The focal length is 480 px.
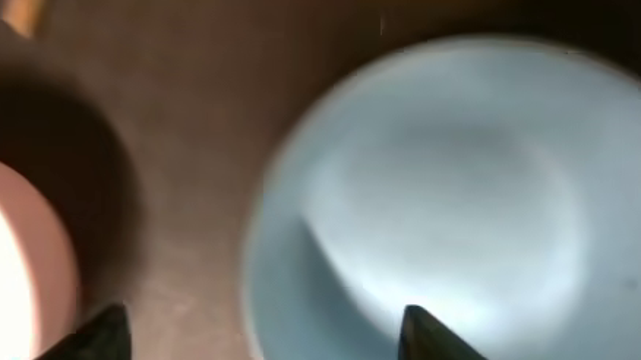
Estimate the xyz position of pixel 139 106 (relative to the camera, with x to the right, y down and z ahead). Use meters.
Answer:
(-0.067, -0.028, 0.170)

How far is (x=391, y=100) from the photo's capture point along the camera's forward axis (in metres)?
0.169

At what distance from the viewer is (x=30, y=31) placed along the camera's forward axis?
16.8 centimetres

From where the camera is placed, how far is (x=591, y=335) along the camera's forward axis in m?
0.159

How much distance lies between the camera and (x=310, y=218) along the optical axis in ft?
0.564

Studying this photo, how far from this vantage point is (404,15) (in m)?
0.169

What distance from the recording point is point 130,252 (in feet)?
0.568

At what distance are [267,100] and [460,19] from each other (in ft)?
0.236

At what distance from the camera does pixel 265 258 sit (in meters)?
0.142

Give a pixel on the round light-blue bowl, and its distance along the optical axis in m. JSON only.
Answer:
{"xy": [483, 234], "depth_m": 0.172}

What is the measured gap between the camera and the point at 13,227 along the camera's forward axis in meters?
0.131

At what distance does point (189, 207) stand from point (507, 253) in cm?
11.3

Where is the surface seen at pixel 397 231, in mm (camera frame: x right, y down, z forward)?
(26, 18, 172)

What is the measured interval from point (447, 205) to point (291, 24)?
3.31 inches
